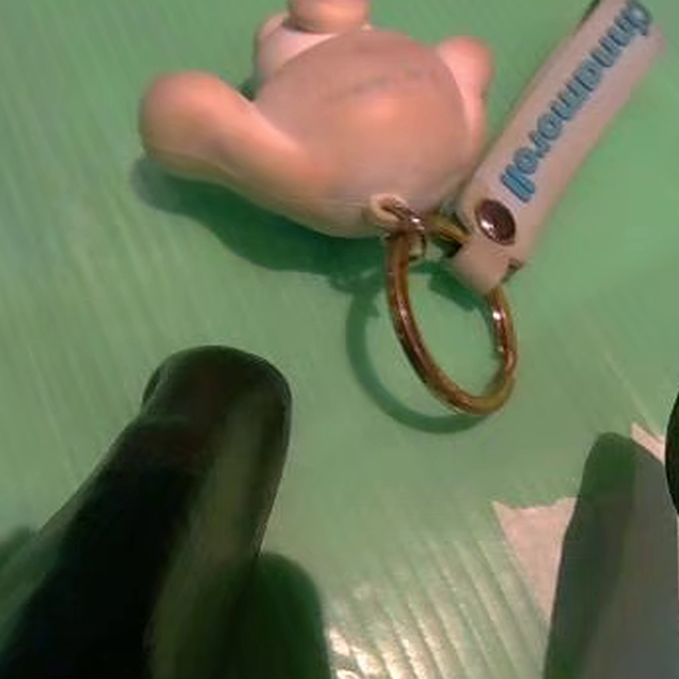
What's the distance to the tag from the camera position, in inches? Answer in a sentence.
I'd say 6 in.
